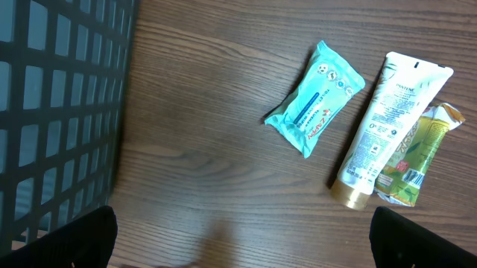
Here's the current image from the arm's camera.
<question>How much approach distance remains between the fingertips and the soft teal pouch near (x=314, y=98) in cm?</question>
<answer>22.4 cm.</answer>
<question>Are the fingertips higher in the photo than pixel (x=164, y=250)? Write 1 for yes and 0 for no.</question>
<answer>1.</answer>
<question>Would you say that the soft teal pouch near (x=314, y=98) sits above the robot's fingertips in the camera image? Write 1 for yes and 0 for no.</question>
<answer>1.</answer>
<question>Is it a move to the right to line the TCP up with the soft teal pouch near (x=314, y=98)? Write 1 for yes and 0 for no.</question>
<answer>1</answer>
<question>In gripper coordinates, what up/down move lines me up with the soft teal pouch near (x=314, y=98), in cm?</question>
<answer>Down 2.1 cm.</answer>
